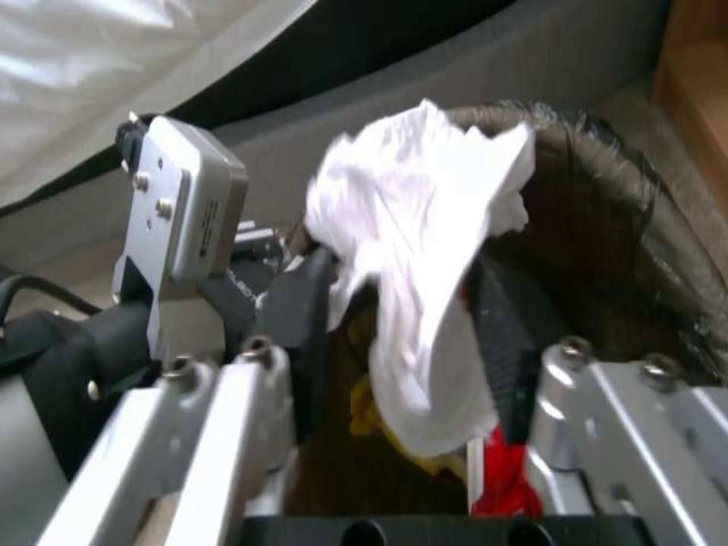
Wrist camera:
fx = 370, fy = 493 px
1. What depth would a depth sensor at the camera report for the point at (169,69)? Use centimeters. Answer in JSON.
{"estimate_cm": 48.3}
2. What distance is there between the point at (227,26) and the point at (271,95)? Use centimeters. Answer in JSON.
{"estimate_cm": 9.5}
3. Could you check if the point at (248,31) is closer to the camera than 100 cm? Answer in JSON.
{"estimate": true}
4. Which is further off, the point at (227,26) or the point at (413,93)? Answer in JSON.
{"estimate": "point at (413,93)"}
5. what is distance of the point at (271,95) to the camera
Use centimeters. Answer in JSON.
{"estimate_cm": 52.5}
6. Tell me the distance from the viewpoint to the point at (338,113). Use centimeters. Answer in JSON.
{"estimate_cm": 53.3}
7. how about the point at (135,68), is it farther than 20 cm from the camera
Answer in JSON.
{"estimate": true}
